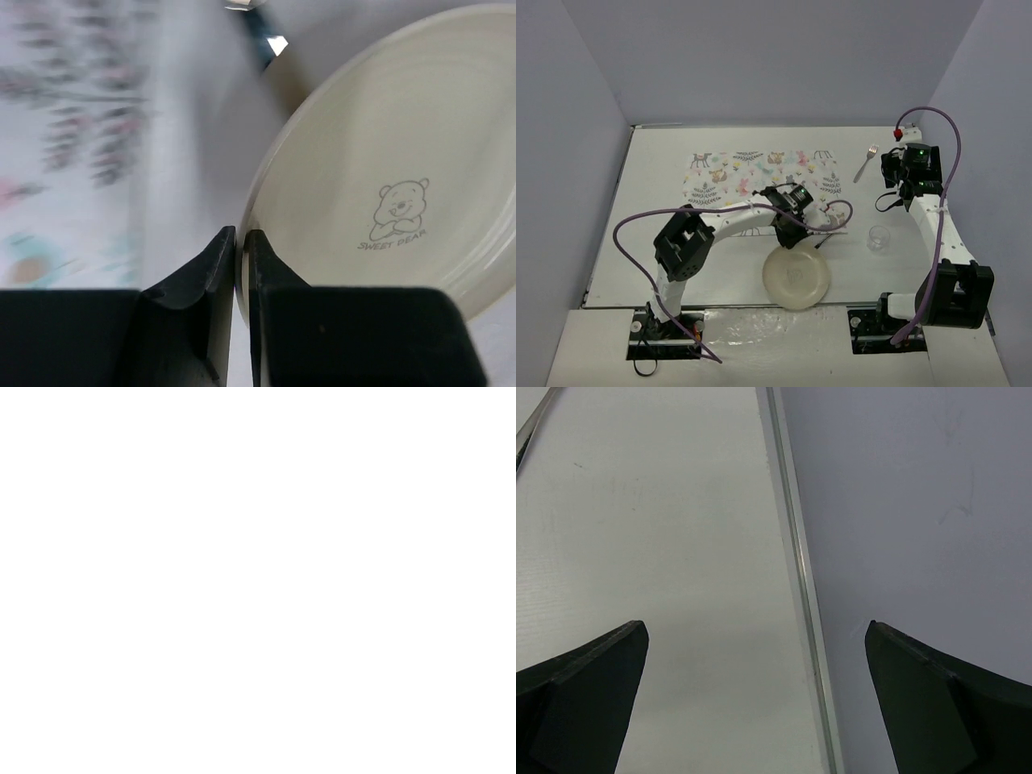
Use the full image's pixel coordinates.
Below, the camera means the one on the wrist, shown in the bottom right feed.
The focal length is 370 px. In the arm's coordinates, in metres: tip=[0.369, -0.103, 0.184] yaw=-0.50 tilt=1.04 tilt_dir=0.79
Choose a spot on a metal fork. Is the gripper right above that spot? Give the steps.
Metal fork: at (524, 434)
Going straight down, the gripper lands at: (664, 625)
Error right in the picture ≈ -0.113 m
Error up in the picture ≈ 0.147 m
Picture right, in the arm's axes = (cos(yaw), sin(yaw)) = (cos(-0.50), sin(-0.50)) = (0.878, -0.479)
Picture up, in the arm's axes = (-sin(yaw), cos(yaw)) = (0.479, 0.878)
Move = error right * picture right + error up * picture up = -0.113 * (0.878, -0.479) + 0.147 * (0.479, 0.878) = (-0.029, 0.183) m
Target = tip + move = (0.369, -0.103) + (-0.029, 0.183) = (0.340, 0.080) m
Distance to move = sqrt((-0.029)^2 + 0.183^2) = 0.185 m
Lined up (within 0.02 m)? 0.185 >= 0.02, so no
